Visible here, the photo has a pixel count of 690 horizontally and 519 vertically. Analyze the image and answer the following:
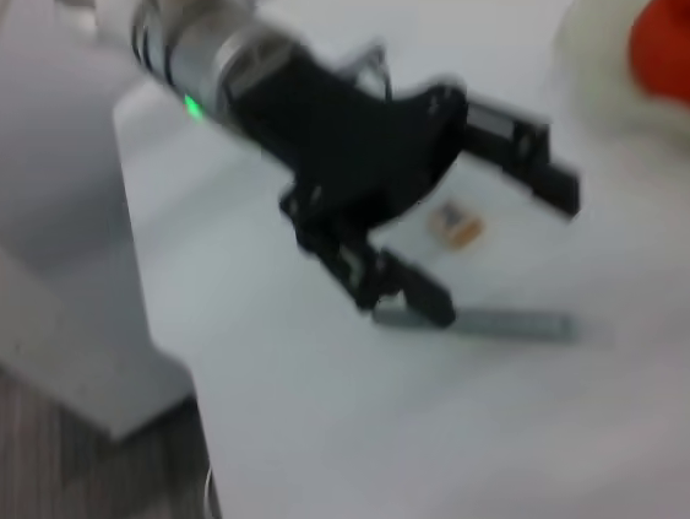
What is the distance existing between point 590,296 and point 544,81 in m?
0.173

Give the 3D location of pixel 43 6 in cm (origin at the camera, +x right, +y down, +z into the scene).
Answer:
(-29.6, -24.8, 73.9)

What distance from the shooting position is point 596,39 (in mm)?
420

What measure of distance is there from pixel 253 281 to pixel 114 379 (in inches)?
40.07

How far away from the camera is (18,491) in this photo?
5.288ft

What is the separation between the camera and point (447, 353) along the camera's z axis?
37.9 centimetres

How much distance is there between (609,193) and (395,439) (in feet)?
0.567

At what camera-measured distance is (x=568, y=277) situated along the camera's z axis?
0.375 m

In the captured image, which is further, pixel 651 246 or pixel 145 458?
pixel 145 458

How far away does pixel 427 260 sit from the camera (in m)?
0.427

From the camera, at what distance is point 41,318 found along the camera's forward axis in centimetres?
126.6

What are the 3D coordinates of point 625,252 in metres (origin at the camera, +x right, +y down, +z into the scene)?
(0.139, -0.004, 0.369)

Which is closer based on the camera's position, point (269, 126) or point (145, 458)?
point (269, 126)

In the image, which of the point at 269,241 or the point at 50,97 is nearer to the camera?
the point at 269,241

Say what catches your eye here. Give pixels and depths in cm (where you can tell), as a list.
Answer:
- red-orange orange (686, 34): 37.7 cm
- pale green glass fruit plate (596, 66)

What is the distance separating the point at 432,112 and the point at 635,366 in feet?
0.469

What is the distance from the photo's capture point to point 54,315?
4.175 feet

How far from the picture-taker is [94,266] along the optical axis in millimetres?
932
